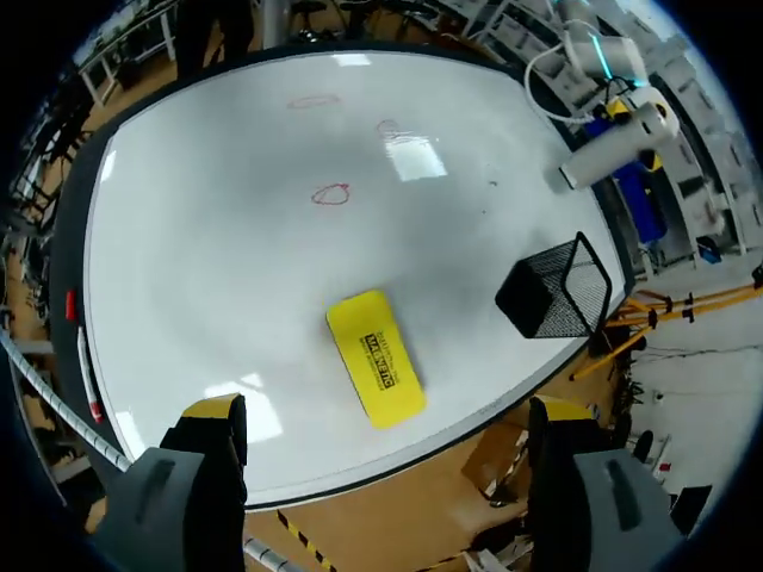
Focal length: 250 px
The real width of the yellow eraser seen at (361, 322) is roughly 1.8 inches.
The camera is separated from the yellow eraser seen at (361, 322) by 7.6 inches.
